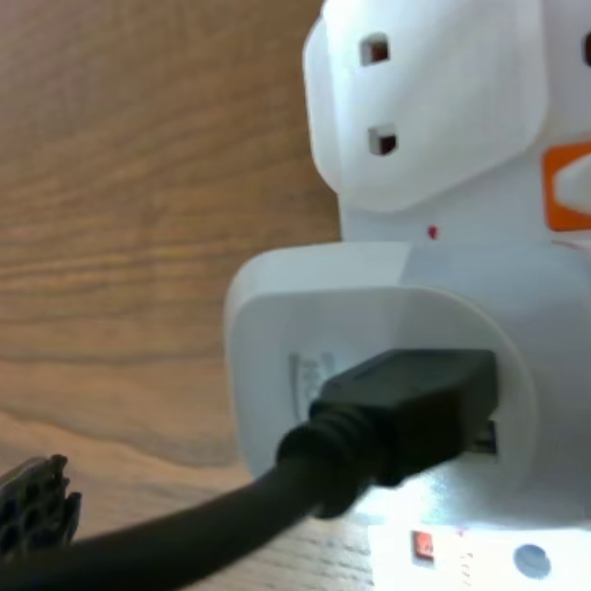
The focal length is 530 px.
- From what the wrist cam shows, up or down to be dead-on the white adapter at (332,302)?
- Up.
